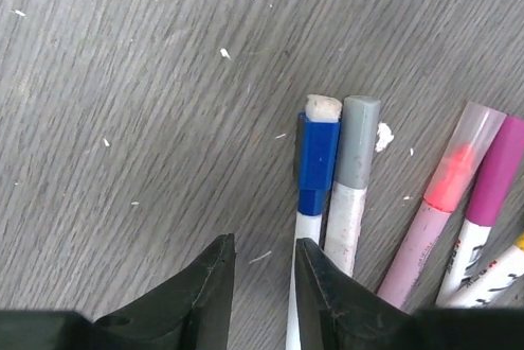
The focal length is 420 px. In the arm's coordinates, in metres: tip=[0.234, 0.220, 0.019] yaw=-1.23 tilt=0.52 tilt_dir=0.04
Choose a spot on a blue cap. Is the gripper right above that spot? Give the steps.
Blue cap: pixel (321, 135)
Where the gripper would land: (259, 232)
Offset right in the image ≈ 0.018 m
Offset up in the image ≈ 0.040 m
Image right, in the arm's axes = (cos(yaw), sin(yaw)) = (cos(-1.23), sin(-1.23)) = (0.334, -0.942)
Image up, in the arm's axes = (-sin(yaw), cos(yaw)) = (0.942, 0.334)
Move = offset right · image right + offset up · image up = 0.018 · (0.334, -0.942) + 0.040 · (0.942, 0.334) = (0.044, -0.004) m
New position = tip + move = (0.234, 0.220) + (0.044, -0.004) = (0.278, 0.216) m
Distance to move = √(0.044² + (-0.004)²) = 0.044 m
Lined up (within 0.02 m)? 0.044 ≥ 0.02, so no
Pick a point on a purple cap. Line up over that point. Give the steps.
Purple cap: pixel (502, 159)
Where the gripper would land: (259, 232)
Offset right in the image ≈ 0.087 m
Offset up in the image ≈ 0.029 m
Image right, in the arm's axes = (cos(yaw), sin(yaw)) = (cos(-1.23), sin(-1.23)) = (0.334, -0.942)
Image up, in the arm's axes = (-sin(yaw), cos(yaw)) = (0.942, 0.334)
Move = offset right · image right + offset up · image up = 0.087 · (0.334, -0.942) + 0.029 · (0.942, 0.334) = (0.056, -0.072) m
New position = tip + move = (0.234, 0.220) + (0.056, -0.072) = (0.290, 0.148) m
Distance to move = √(0.056² + (-0.072)²) = 0.091 m
Lined up before the move (within 0.02 m)? 0.091 ≥ 0.02, so no
